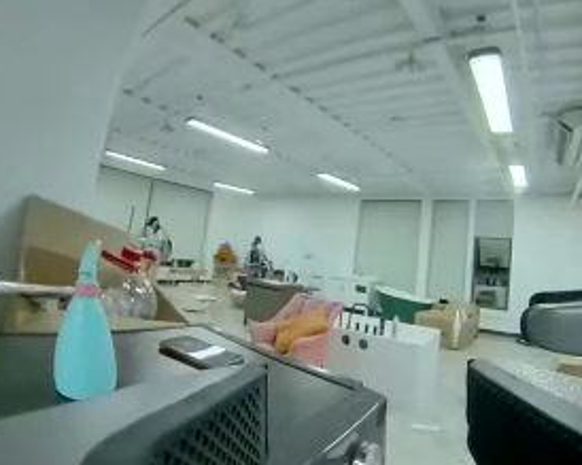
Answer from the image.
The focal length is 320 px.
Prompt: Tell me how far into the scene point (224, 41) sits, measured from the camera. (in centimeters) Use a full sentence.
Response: Along the camera's viewing axis, point (224, 41) is 258.3 cm out.

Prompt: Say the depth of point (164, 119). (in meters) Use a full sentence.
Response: From the viewpoint of this photo, point (164, 119) is 4.668 m away.

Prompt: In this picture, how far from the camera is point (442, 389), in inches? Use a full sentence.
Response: The distance from the camera to point (442, 389) is 122.0 in.

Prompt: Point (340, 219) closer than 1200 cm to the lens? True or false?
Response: True.

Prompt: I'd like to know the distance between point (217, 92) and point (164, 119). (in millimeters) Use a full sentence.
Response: The estimated distance from point (164, 119) to point (217, 92) is 1495 mm.

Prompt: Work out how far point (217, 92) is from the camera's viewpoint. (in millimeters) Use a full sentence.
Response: The distance from the camera to point (217, 92) is 3600 mm.

